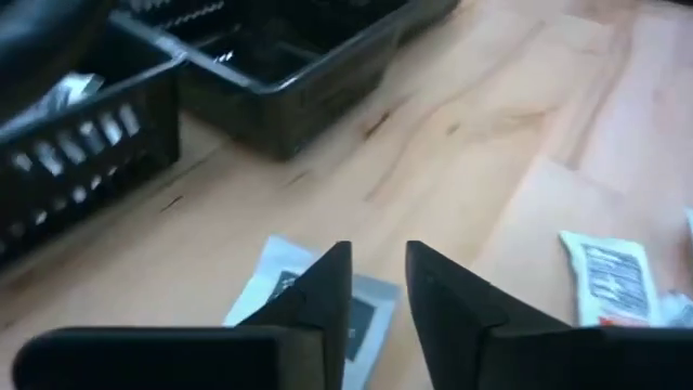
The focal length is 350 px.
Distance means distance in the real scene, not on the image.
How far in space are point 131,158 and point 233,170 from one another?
0.04 m

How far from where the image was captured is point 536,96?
22.5 centimetres

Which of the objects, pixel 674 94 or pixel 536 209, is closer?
pixel 536 209

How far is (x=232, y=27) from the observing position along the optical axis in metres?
0.26

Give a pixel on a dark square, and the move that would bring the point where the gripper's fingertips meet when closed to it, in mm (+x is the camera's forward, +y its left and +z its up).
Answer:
[363, 314], offset (16, 5, -23)

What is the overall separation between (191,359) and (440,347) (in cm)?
5.9

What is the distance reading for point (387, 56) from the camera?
19.4 cm

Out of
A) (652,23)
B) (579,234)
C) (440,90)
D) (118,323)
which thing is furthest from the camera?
(652,23)

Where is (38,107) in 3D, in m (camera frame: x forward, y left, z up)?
(0.147, 0.132, 0.038)

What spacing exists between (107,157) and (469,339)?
13.9 centimetres

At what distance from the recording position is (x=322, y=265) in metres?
0.09

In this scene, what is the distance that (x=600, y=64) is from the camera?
0.849 ft

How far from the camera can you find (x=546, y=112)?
0.21m

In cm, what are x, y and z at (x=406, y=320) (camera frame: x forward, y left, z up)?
(12.5, -2.1, -4.4)

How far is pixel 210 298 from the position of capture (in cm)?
12.7

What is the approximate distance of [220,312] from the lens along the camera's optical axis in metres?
0.12

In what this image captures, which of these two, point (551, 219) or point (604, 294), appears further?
point (551, 219)

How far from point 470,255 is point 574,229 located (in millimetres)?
53
